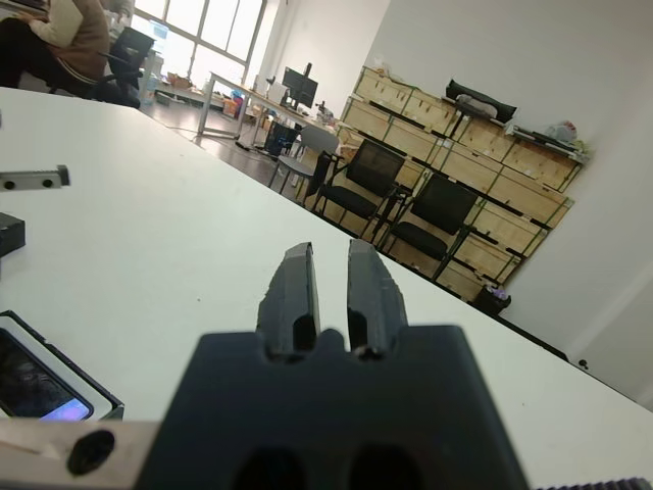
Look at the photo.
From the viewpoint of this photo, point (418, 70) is 118.6 in away.
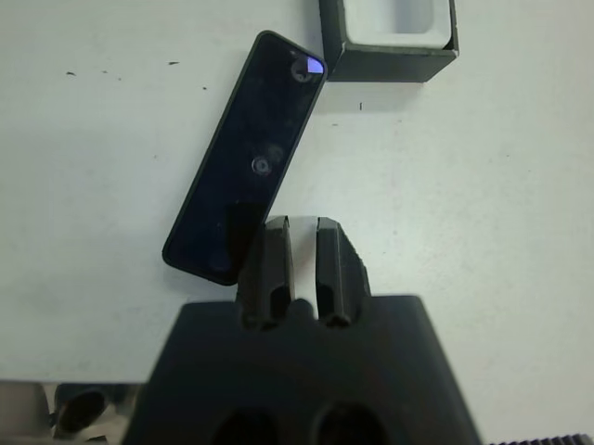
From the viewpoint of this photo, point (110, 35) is 4.0 in away.
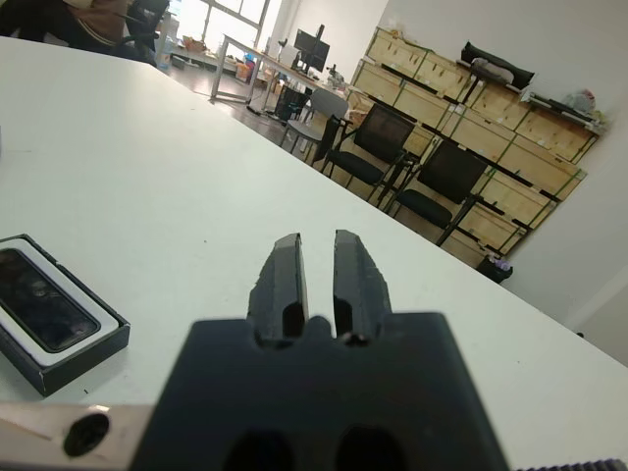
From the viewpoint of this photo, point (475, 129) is 103.3 in away.
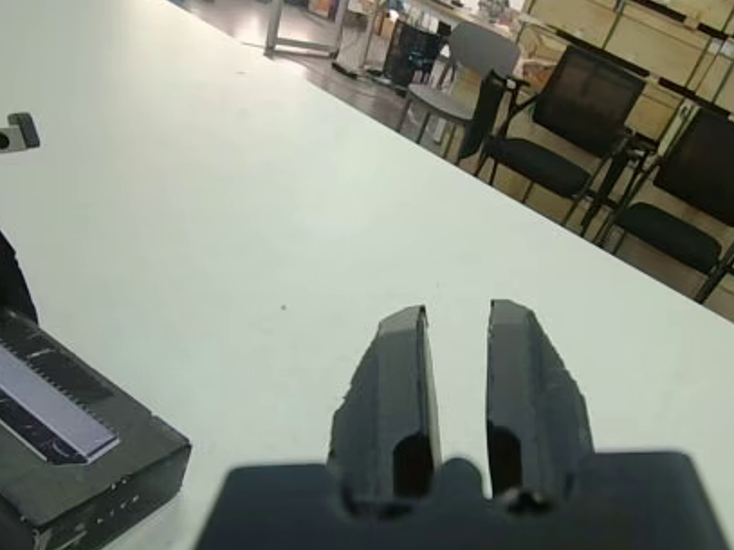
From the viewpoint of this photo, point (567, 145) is 107.3 in away.
